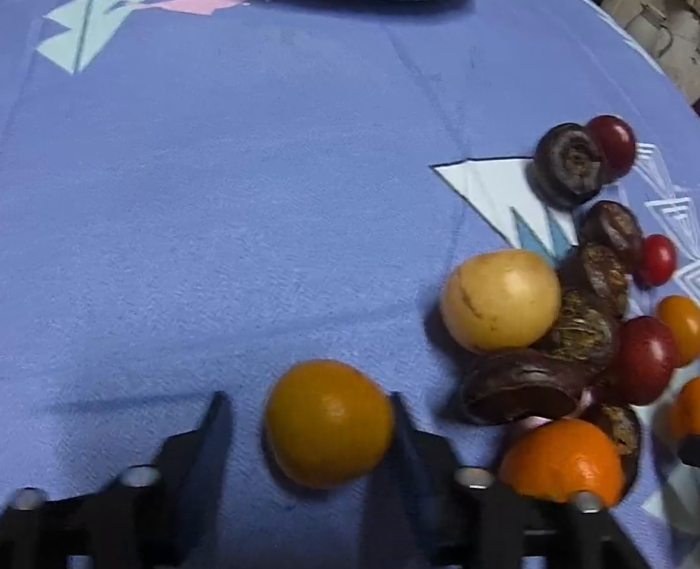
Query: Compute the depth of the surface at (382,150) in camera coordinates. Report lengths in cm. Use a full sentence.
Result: In camera coordinates, the surface at (382,150) has a depth of 17.4 centimeters.
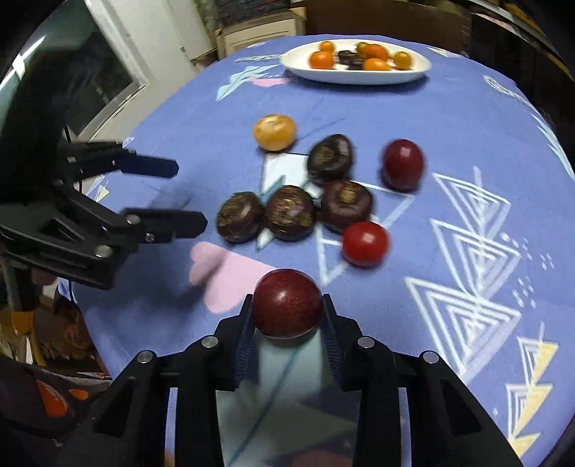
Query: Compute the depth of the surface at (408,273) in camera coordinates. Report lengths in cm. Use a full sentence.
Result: In camera coordinates, the surface at (408,273) has a depth of 13.1 centimeters.
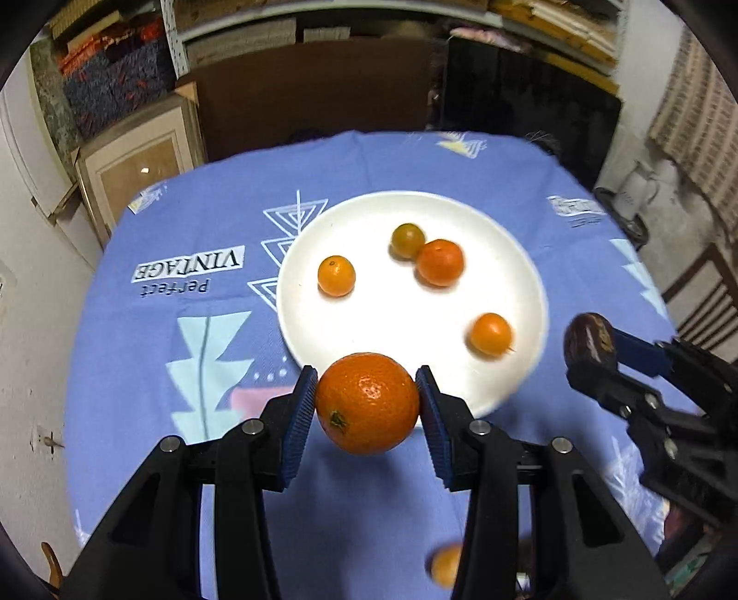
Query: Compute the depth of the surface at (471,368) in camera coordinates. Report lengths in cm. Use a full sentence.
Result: In camera coordinates, the surface at (471,368) has a depth of 23.2 centimeters.
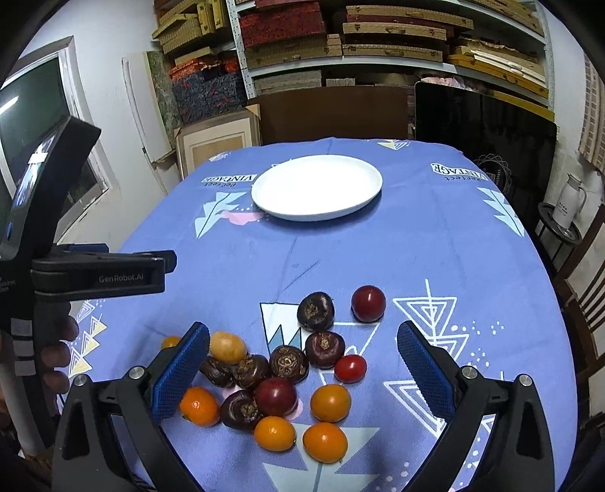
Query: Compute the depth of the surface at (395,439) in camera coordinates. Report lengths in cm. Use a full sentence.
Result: In camera coordinates, the surface at (395,439) has a depth of 15.4 centimeters.
